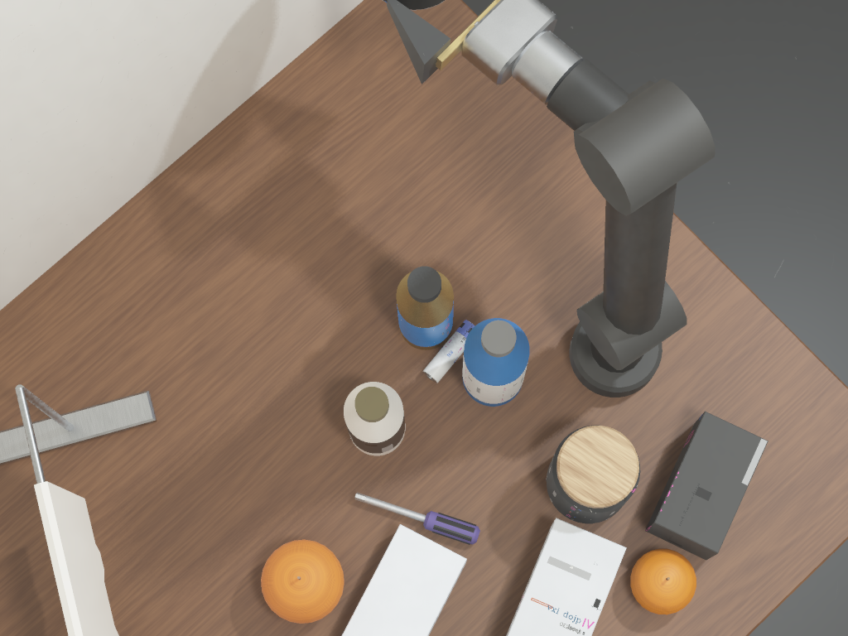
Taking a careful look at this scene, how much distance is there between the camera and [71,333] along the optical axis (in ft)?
5.391

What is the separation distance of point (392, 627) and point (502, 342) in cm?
28.7

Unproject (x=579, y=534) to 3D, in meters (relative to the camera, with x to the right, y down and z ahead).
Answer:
(0.140, 0.195, 1.527)

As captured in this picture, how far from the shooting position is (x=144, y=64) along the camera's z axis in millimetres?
1454

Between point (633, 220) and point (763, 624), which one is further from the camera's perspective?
point (763, 624)

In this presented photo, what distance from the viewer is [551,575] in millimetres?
1519

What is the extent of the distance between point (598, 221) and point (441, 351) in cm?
20.4

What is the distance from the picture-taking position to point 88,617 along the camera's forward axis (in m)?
1.403

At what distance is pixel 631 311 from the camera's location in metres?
1.394

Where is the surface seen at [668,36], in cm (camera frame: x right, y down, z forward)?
(34.3, -39.4, 237.8)

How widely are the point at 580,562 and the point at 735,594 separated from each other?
166 millimetres

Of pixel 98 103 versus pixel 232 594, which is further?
pixel 232 594

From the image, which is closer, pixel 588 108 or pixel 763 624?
pixel 588 108

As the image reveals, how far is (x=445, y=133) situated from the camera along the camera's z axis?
1.686 meters

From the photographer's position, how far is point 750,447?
153.9 cm

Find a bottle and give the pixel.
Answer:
(494,361)

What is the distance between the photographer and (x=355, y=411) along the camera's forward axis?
150.9 cm

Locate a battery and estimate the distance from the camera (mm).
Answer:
[448, 353], 1616 mm

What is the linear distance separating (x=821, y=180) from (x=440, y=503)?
0.970m
